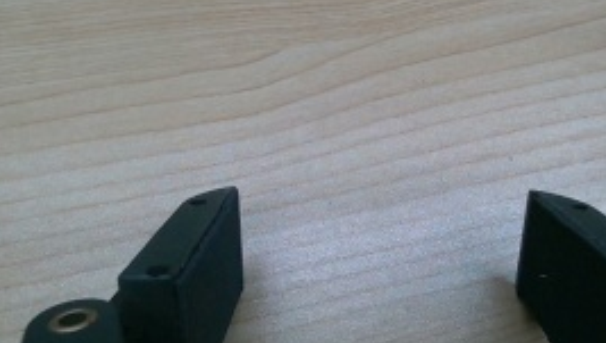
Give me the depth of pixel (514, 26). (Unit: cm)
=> 15.0 cm
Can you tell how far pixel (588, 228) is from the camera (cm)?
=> 7.4 cm
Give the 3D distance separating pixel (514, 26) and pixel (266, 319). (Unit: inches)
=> 4.5 in
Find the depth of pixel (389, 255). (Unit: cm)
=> 11.2 cm
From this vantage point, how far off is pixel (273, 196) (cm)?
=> 12.2 cm
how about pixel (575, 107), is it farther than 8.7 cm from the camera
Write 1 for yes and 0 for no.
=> 1
